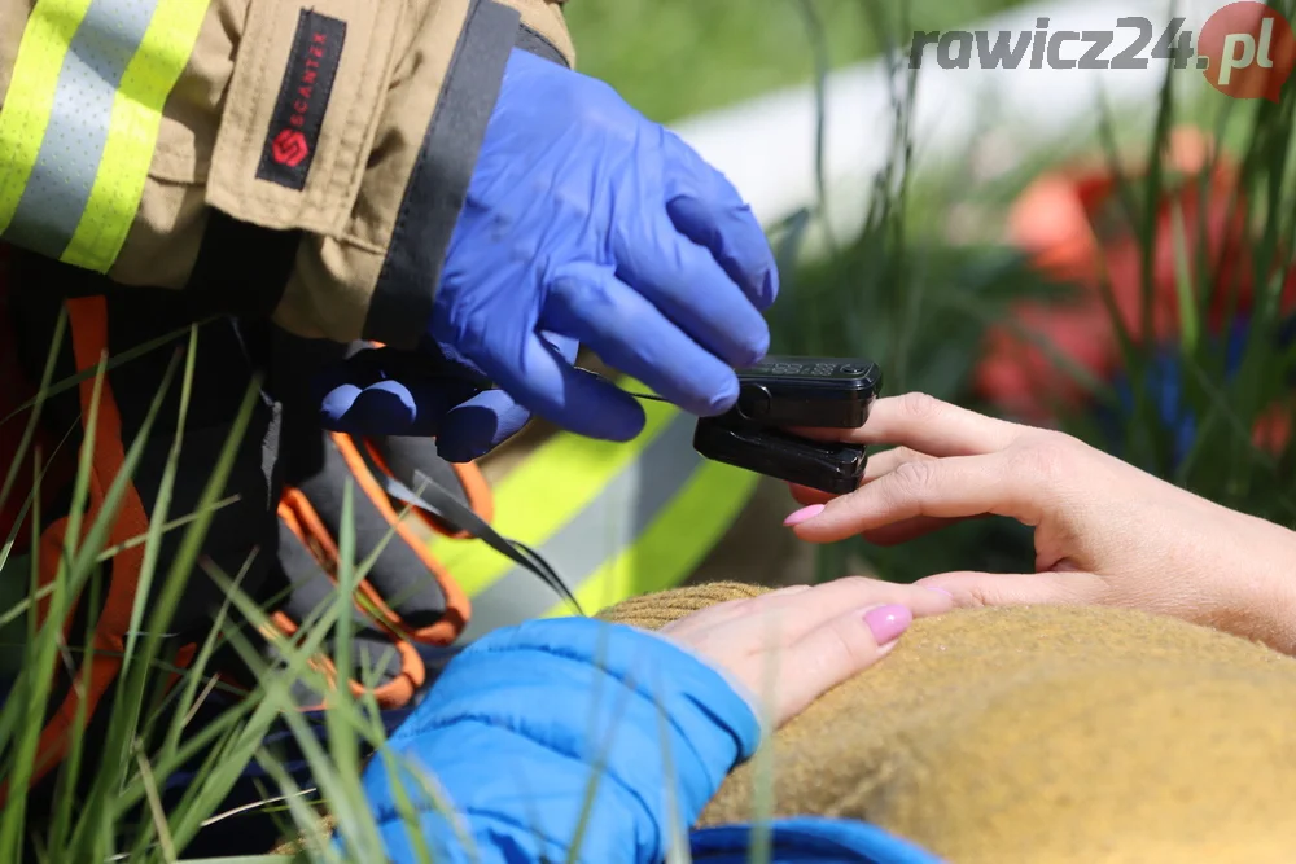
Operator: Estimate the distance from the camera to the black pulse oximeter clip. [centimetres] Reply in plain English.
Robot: Relative to the camera, the black pulse oximeter clip sits at a depth of 63.8 cm.
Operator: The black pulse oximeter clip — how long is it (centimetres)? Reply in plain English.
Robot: A ruler laid along the black pulse oximeter clip would read about 6.4 cm.
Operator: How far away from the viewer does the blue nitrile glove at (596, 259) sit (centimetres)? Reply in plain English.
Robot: The blue nitrile glove at (596, 259) lies at roughly 60.9 cm from the camera.
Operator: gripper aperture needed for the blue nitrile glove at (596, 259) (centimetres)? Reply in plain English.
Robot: The width across the blue nitrile glove at (596, 259) works out to 11.7 cm.
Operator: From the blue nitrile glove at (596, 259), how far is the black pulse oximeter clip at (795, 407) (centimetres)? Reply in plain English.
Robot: Taking depth into account, the blue nitrile glove at (596, 259) and the black pulse oximeter clip at (795, 407) are 8.6 cm apart.
